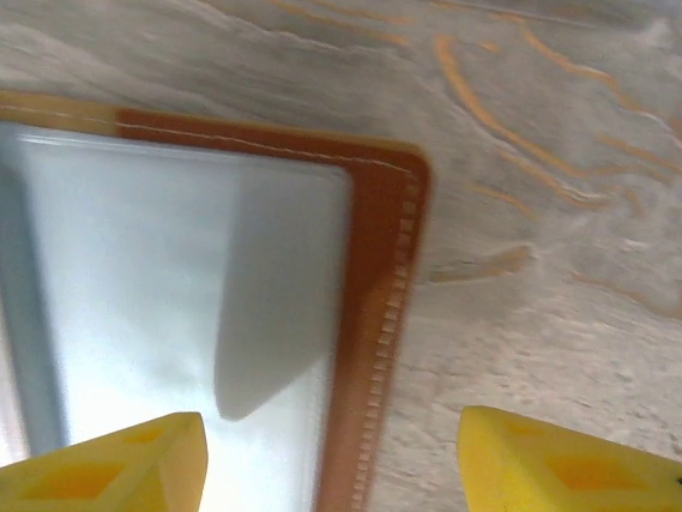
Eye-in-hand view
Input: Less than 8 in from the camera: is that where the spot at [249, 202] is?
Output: yes
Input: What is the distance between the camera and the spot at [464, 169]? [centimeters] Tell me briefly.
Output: In this image, the depth of the spot at [464, 169] is roughly 9.9 cm.
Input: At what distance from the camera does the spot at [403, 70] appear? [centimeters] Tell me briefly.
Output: The camera sees the spot at [403, 70] at a depth of 9.1 cm.
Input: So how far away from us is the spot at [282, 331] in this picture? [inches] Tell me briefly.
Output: The estimated depth of the spot at [282, 331] from the camera is 4.4 in.
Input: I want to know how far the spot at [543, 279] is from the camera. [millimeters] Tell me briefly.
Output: In this image, the depth of the spot at [543, 279] is roughly 111 mm.
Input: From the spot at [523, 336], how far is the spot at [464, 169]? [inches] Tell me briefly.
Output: Going straight from the spot at [523, 336] to the spot at [464, 169] covers 1.8 in.
